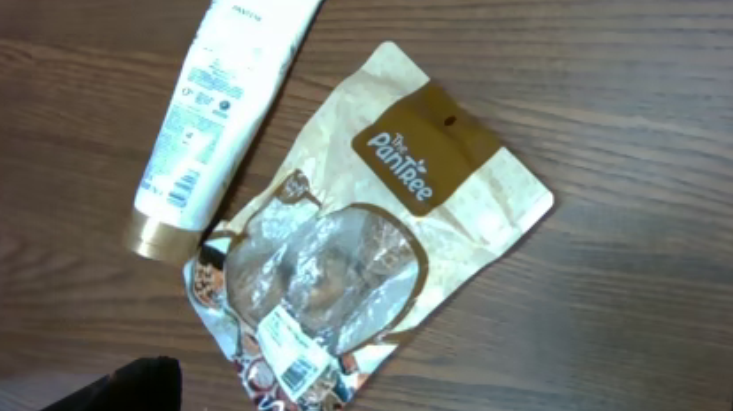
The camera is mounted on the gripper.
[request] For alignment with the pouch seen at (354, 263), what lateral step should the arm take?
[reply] left: 2.4 inches
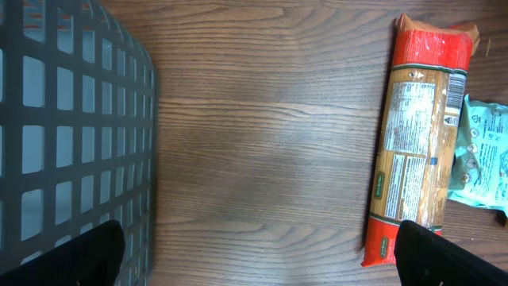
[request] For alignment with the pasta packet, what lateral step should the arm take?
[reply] right: 7.3 inches
